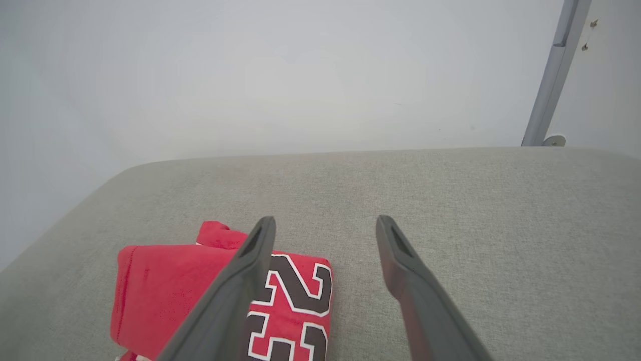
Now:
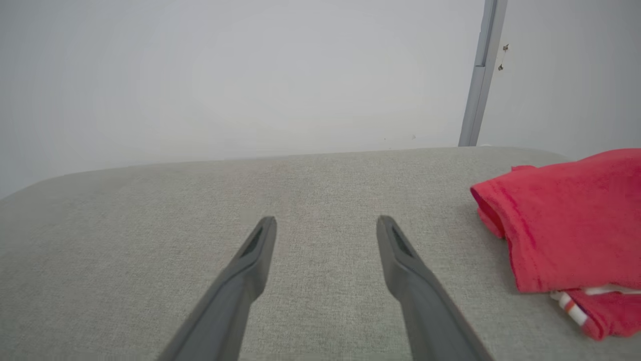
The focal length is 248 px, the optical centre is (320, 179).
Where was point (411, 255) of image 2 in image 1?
on the gripper
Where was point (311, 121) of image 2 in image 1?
[361, 110]
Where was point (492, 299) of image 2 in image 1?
[523, 333]
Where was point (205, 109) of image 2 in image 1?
[259, 100]
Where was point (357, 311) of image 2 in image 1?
[394, 326]
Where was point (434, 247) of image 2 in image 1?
[474, 272]
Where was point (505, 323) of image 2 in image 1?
[531, 358]
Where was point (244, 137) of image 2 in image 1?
[295, 125]
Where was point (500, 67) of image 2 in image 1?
[584, 47]
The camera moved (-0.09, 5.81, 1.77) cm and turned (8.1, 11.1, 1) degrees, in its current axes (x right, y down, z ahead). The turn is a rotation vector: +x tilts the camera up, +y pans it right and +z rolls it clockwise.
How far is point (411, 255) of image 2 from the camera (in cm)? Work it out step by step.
Match in image 1: it moves with the camera, so can't triangulate
Depth by eye ≈ 8.2 cm
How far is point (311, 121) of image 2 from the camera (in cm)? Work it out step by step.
Match in image 1: (361, 110)
Lens distortion: small
Corrected for the turn = (361, 110) rotated by (-8.1, -11.1, -1) degrees = (311, 147)
Parallax in y = 147 − 121 = 26 px
Pixels from centre = 147 − 179 = -32 px
Depth = (focal length × move down − pixels from centre × move ahead) / parallax = (248 × 5.81 − (-32) × 1.77) / 26 = (1440.88 − (-56.64)) / 26 = 1497.52 / 26 = 57.6 cm
